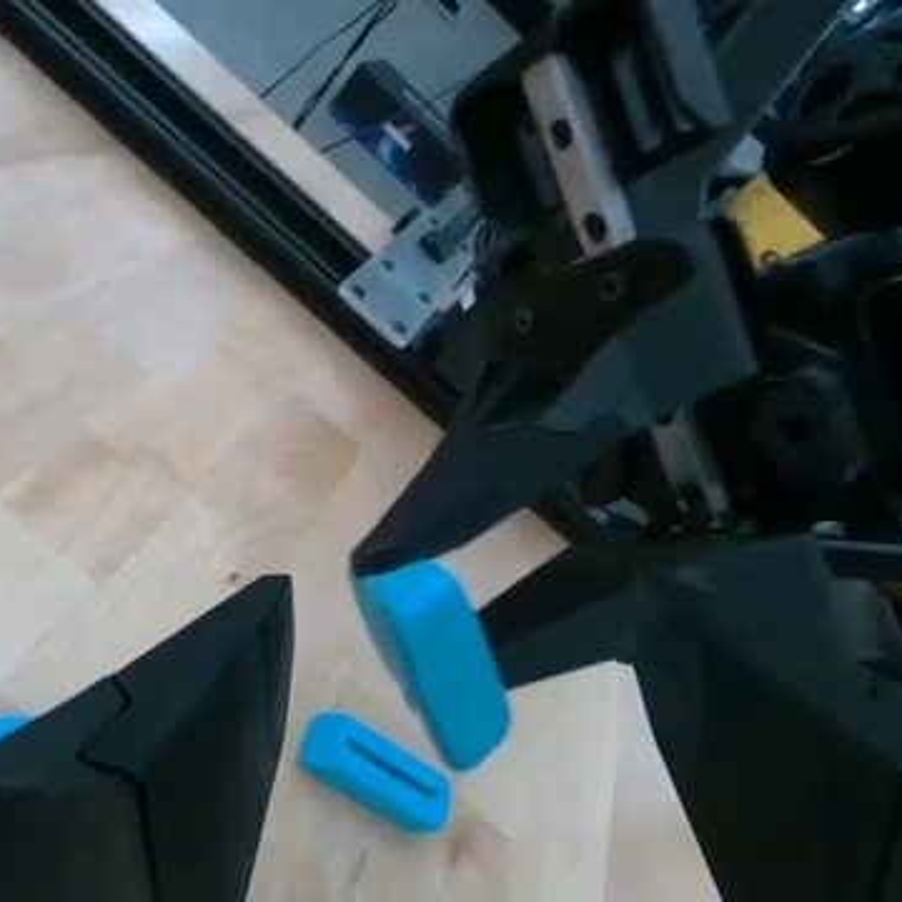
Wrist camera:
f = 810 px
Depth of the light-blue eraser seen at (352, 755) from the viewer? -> 0.280m
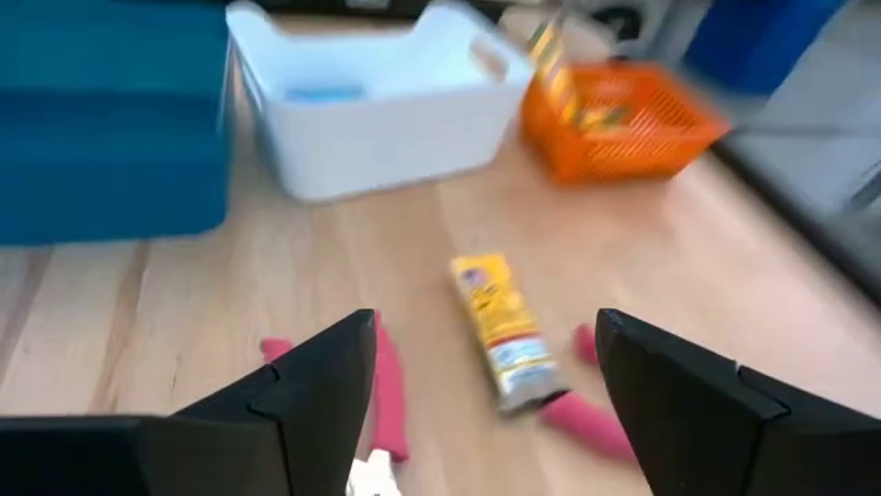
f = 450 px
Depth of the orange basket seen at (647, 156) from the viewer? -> 0.367m
